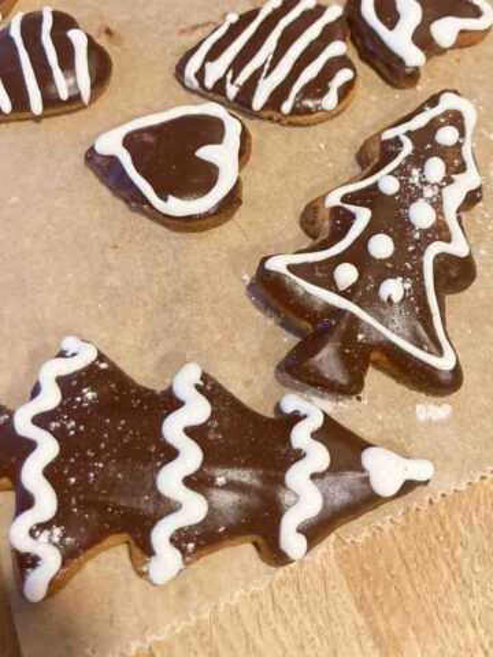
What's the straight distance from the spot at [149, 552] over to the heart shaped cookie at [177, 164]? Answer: I get 11.7 cm.
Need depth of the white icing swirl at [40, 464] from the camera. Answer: Estimated at 32.7 cm.
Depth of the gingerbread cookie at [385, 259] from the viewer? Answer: The depth is 35.0 cm.
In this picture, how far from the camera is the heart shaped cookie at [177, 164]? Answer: Maybe 36.2 cm.
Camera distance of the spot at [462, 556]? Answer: Approximately 33.5 cm.
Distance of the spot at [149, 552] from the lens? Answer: I'd say 32.4 cm.
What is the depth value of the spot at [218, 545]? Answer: Depth: 32.6 cm.
